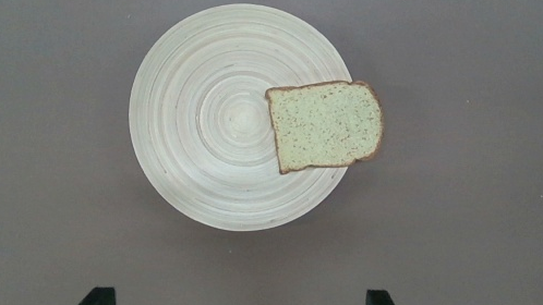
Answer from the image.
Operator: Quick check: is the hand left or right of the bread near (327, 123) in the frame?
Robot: left
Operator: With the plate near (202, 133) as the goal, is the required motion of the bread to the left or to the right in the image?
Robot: left
